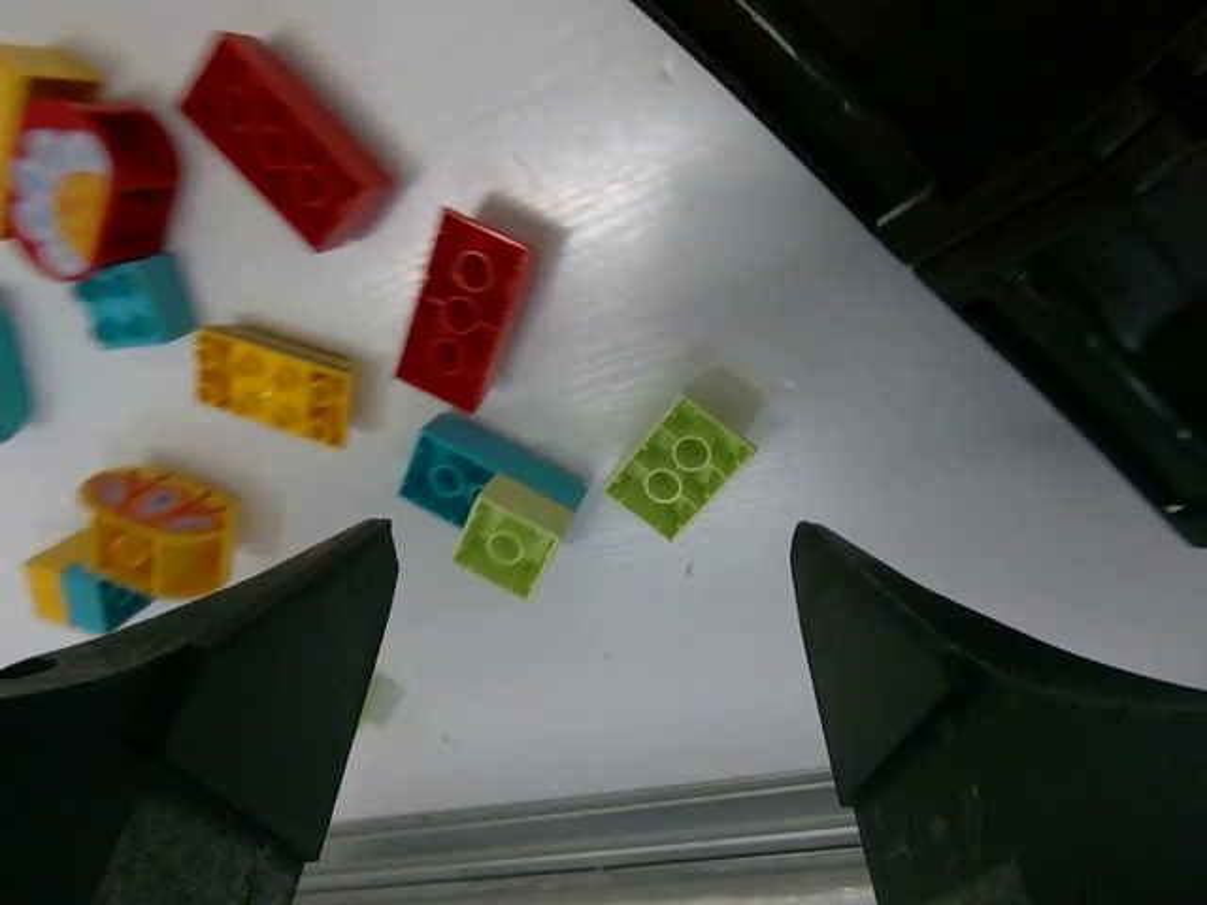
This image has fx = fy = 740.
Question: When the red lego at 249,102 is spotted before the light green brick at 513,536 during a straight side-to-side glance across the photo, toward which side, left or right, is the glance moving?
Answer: right

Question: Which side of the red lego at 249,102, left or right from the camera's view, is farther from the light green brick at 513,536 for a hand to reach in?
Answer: left

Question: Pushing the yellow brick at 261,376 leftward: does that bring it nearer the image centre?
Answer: no

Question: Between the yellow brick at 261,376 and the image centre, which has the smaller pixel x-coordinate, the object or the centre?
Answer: the object

